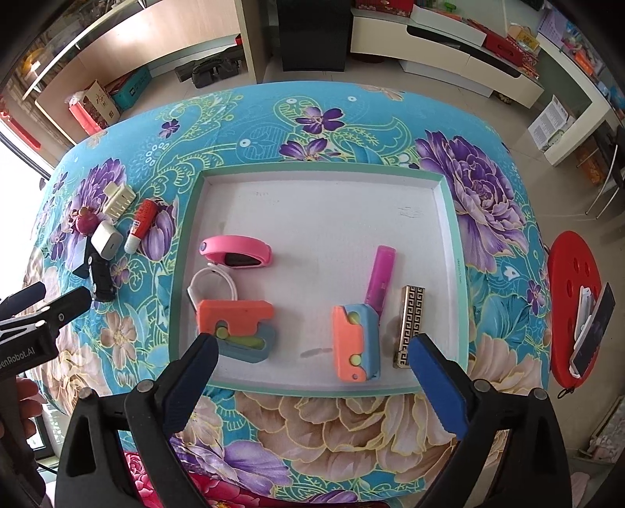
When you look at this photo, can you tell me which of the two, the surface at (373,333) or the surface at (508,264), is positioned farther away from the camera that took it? the surface at (508,264)
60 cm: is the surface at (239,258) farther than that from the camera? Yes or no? no
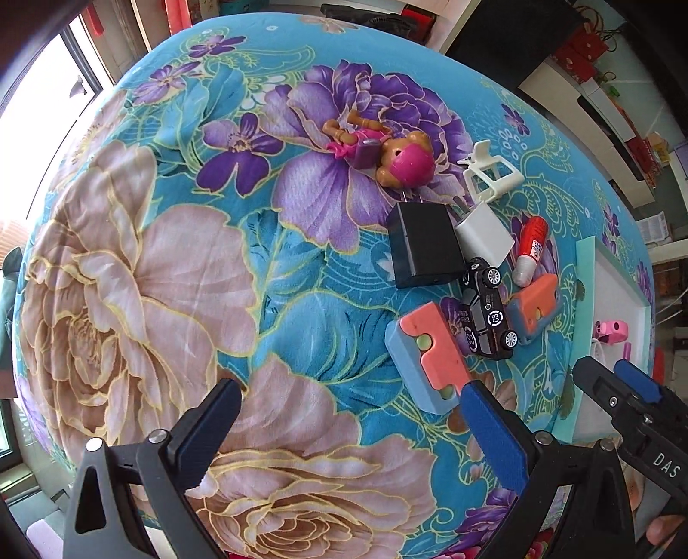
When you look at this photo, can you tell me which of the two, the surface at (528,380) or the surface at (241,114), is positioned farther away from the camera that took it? the surface at (528,380)
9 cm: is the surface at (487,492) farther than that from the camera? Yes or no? yes
